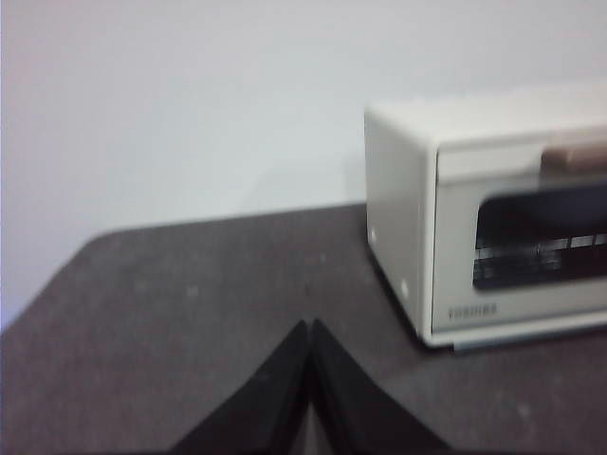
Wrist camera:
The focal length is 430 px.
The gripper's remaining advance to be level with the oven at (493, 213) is 202 millimetres.
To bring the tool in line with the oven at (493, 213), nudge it right.
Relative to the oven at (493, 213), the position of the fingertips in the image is lower.
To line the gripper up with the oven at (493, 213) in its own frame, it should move 136 millimetres to the right and 32 millimetres down.
